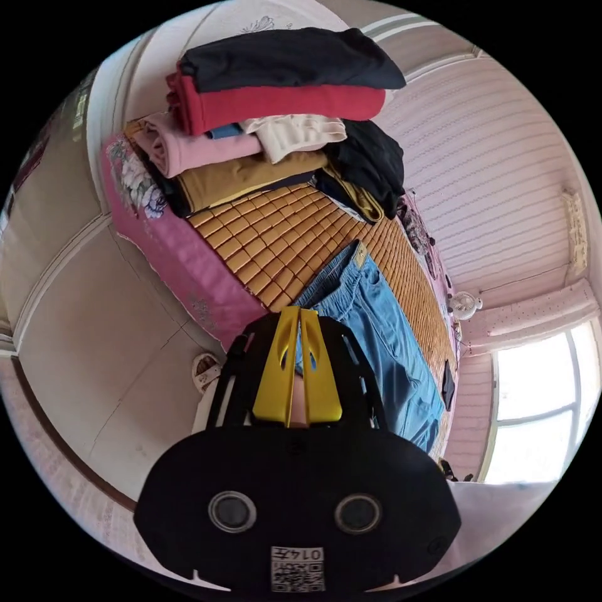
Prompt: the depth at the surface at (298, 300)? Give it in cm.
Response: ~31.3 centimeters

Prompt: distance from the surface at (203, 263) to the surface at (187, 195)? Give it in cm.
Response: ~11.1 centimeters

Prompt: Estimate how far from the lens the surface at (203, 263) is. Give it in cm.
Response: ~25.9 centimeters

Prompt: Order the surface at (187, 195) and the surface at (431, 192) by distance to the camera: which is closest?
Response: The surface at (187, 195)

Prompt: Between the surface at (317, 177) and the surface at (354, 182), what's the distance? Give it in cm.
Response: ~11.1 centimeters

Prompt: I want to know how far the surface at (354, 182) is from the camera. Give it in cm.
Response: ~36.4 centimeters

